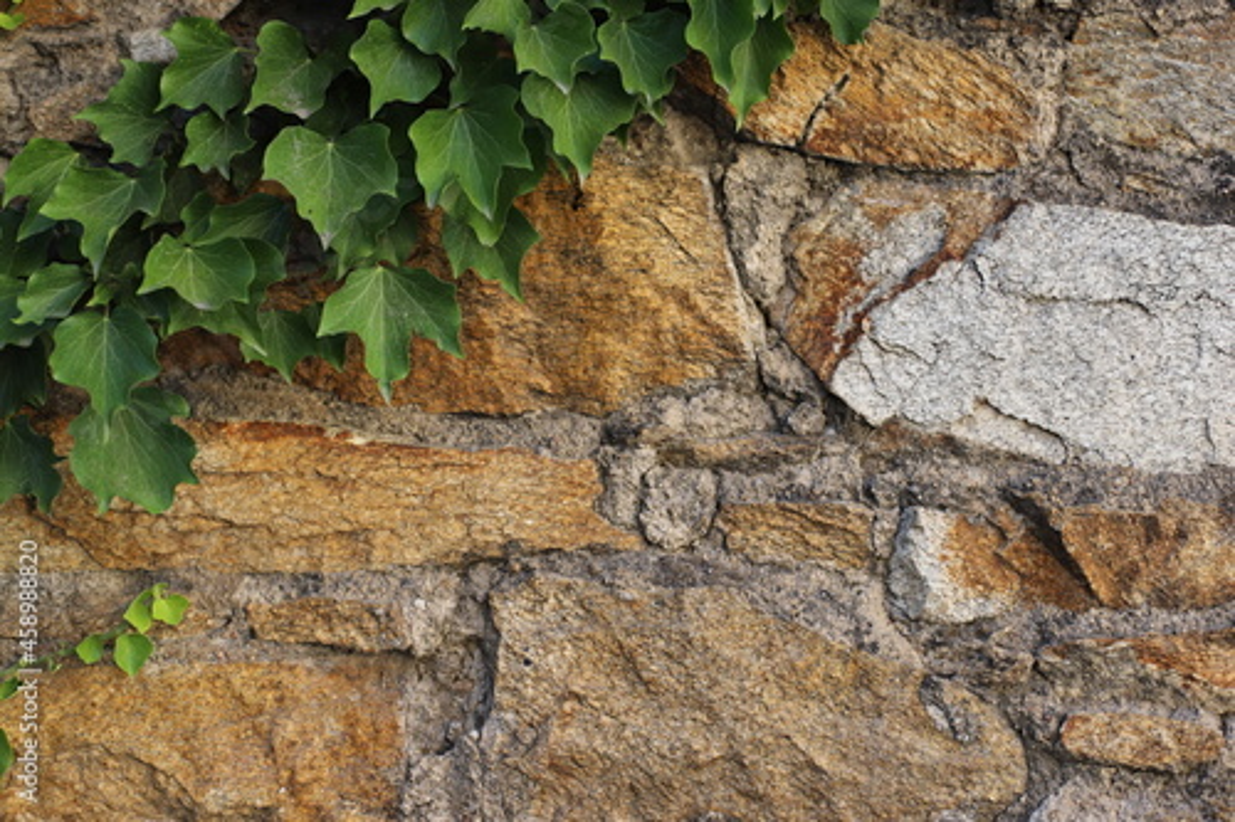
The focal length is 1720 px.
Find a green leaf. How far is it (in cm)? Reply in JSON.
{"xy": [393, 317], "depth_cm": 95.6}
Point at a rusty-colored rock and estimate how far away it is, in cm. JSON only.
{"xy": [895, 104], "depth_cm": 97.8}
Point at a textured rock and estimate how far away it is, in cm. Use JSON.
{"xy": [342, 507], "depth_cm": 102.6}
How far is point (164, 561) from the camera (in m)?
1.040
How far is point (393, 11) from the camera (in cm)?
95.3
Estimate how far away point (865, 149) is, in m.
0.983
